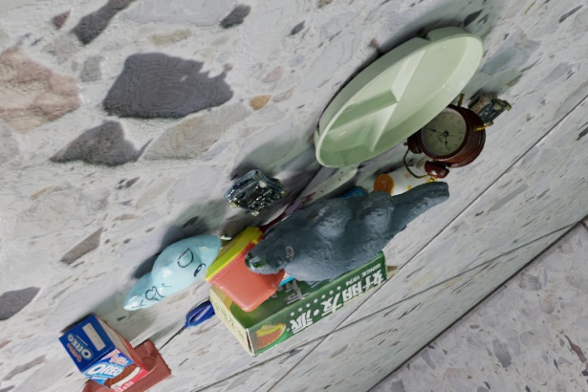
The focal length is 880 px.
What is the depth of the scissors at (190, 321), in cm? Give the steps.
Edge pixels: (158, 348), (215, 311)
Physical size across the line of sight ≈ 10.5 cm
Size in pixels = sqrt((215 - 158)^2 + (348 - 311)^2) = 68 px
Depth = focal length * physical size / size in pixels = 880 * 10.5 / 68 = 135.9 cm
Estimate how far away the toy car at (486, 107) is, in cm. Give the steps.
Edge pixels: (476, 93), (498, 116)
Physical size across the line of sight ≈ 4.5 cm
Size in pixels = sqrt((498 - 476)^2 + (116 - 93)^2) = 32 px
Depth = focal length * physical size / size in pixels = 880 * 4.5 / 32 = 123.8 cm
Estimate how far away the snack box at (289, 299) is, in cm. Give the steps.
Edge pixels: (215, 315), (388, 277)
Physical size across the line of sight ≈ 25.6 cm
Size in pixels = sqrt((388 - 215)^2 + (315 - 277)^2) = 177 px
Depth = focal length * physical size / size in pixels = 880 * 25.6 / 177 = 127.3 cm
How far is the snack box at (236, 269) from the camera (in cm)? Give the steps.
Edge pixels: (205, 279), (262, 233)
Physical size across the line of sight ≈ 9.2 cm
Size in pixels = sqrt((262 - 205)^2 + (279 - 233)^2) = 73 px
Depth = focal length * physical size / size in pixels = 880 * 9.2 / 73 = 110.9 cm
